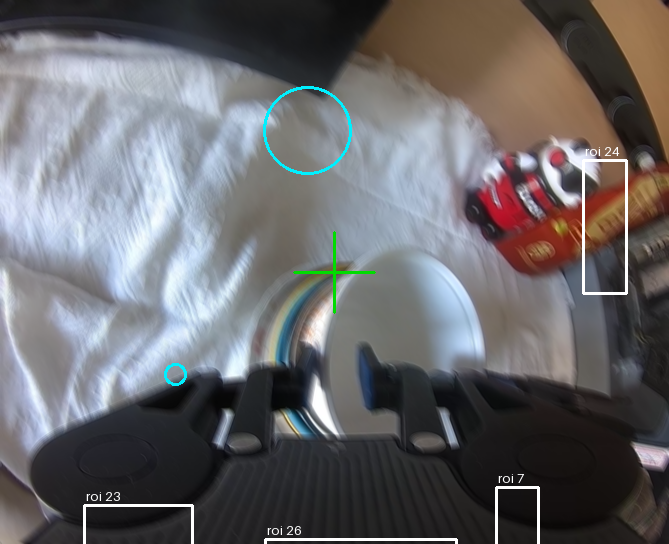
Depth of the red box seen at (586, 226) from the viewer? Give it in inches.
around 14.6 inches
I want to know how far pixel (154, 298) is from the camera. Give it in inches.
around 8.8 inches
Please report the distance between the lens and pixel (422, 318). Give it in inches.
around 7.6 inches
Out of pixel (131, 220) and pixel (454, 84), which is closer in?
pixel (131, 220)
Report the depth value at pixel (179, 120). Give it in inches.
around 9.3 inches
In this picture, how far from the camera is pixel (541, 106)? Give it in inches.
around 14.0 inches
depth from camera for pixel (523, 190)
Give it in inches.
around 15.3 inches
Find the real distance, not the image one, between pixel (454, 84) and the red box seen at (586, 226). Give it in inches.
around 11.7 inches
